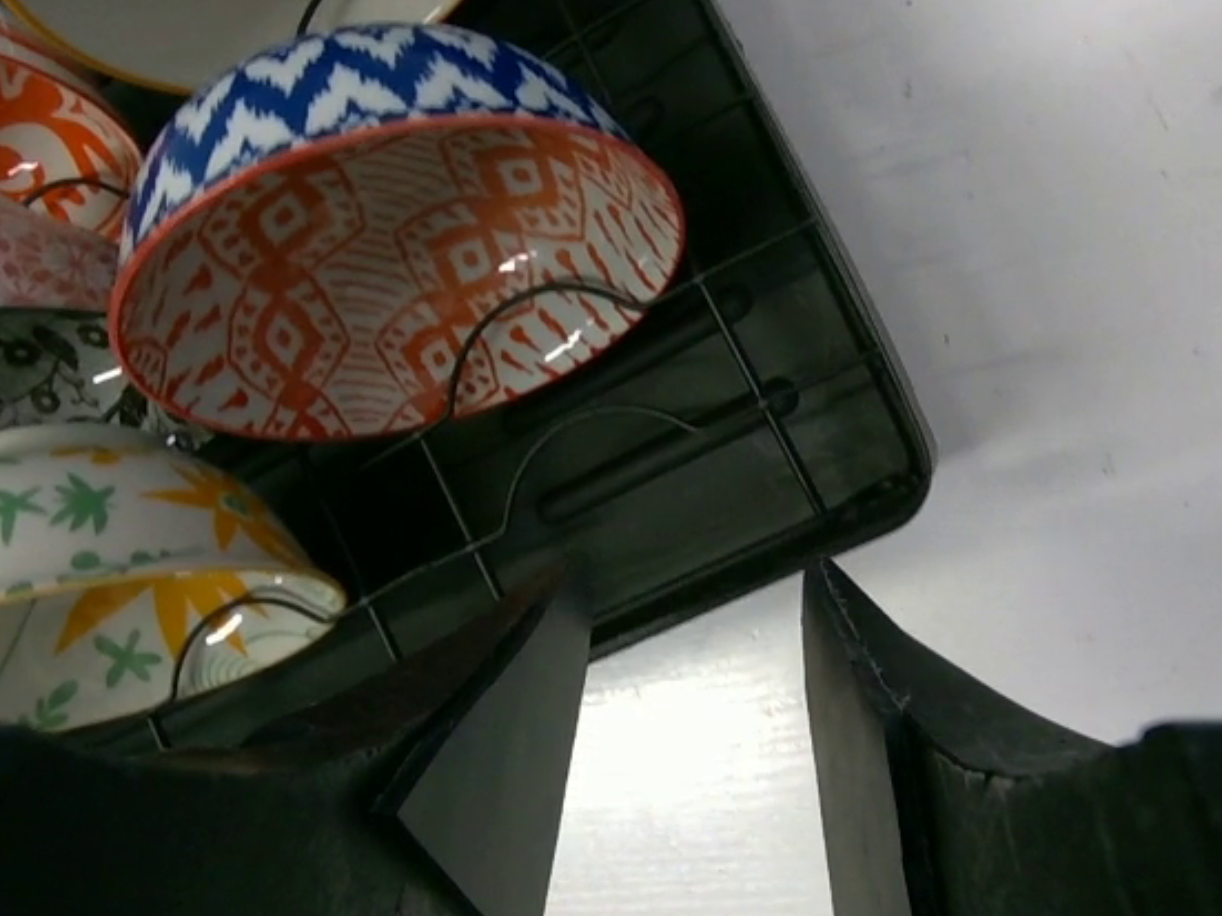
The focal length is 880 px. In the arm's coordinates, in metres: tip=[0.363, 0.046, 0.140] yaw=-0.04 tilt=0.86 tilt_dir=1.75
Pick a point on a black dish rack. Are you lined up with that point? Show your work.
Black dish rack: pixel (806, 455)
Spot straight below the gripper: (791, 523)
Gap right in the picture ≈ 0.004 m
Gap up in the picture ≈ 0.018 m
Picture right, in the arm's axes = (cos(yaw), sin(yaw)) = (cos(-0.04), sin(-0.04)) = (0.999, -0.040)
Picture up, in the arm's axes = (-sin(yaw), cos(yaw)) = (0.040, 0.999)
Move = gap right · picture right + gap up · picture up = 0.004 · (0.999, -0.040) + 0.018 · (0.040, 0.999) = (0.005, 0.018) m
Goal = tip + move = (0.363, 0.046) + (0.005, 0.018) = (0.368, 0.064) m
Distance to move = √(0.005² + 0.018²) = 0.019 m
Lined up (within 0.02 m)? 0.019 < 0.02, so yes
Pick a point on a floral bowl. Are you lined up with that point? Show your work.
Floral bowl: pixel (367, 185)
Spot straight below the gripper: (791, 523)
Gap right in the picture ≈ -0.091 m
Gap up in the picture ≈ 0.082 m
Picture right, in the arm's axes = (cos(yaw), sin(yaw)) = (cos(-0.04), sin(-0.04)) = (0.999, -0.040)
Picture up, in the arm's axes = (-sin(yaw), cos(yaw)) = (0.040, 0.999)
Move = gap right · picture right + gap up · picture up = -0.091 · (0.999, -0.040) + 0.082 · (0.040, 0.999) = (-0.088, 0.086) m
Goal = tip + move = (0.363, 0.046) + (-0.088, 0.086) = (0.275, 0.132) m
Distance to move = √((-0.088)² + 0.086²) = 0.123 m
Lined up (within 0.02 m)? 0.123 ≥ 0.02, so no
